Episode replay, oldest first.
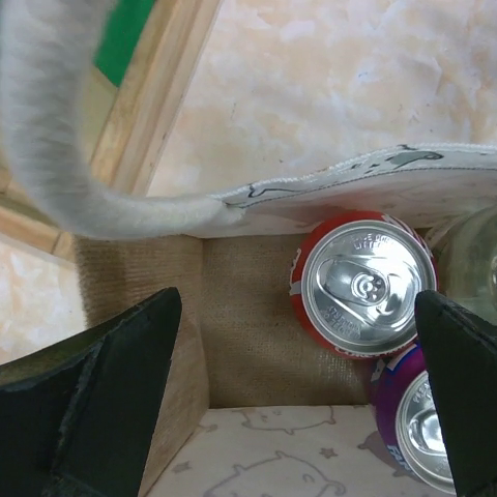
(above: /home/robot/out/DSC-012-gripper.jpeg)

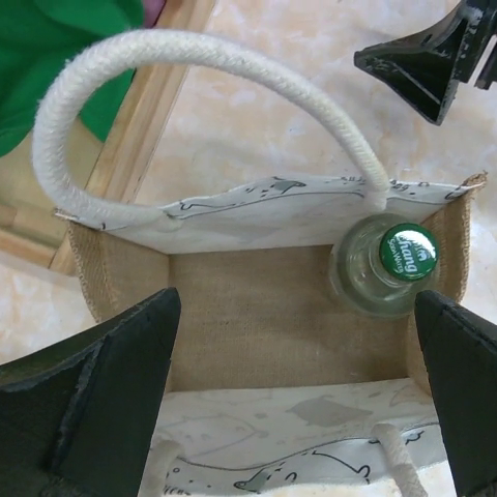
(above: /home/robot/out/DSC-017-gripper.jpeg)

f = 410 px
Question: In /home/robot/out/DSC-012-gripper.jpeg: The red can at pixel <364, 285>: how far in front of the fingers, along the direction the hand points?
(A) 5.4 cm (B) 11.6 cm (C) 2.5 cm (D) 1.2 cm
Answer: D

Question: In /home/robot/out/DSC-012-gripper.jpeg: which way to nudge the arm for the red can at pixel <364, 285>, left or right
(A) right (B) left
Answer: A

